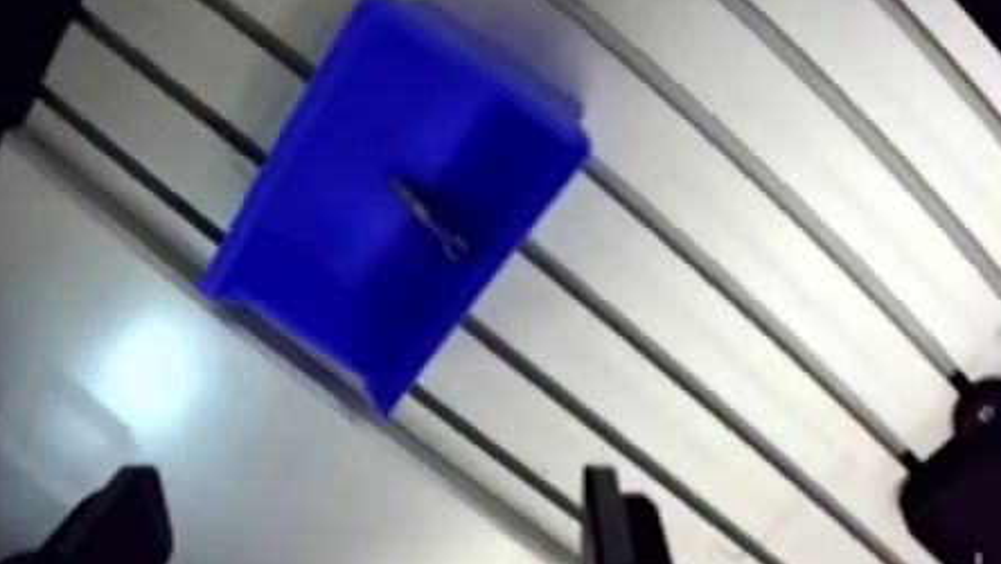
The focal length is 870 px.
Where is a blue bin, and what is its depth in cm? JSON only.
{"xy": [433, 147], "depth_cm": 38.3}
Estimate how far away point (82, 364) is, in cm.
45.6
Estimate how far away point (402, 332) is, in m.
0.41
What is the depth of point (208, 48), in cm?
37.3
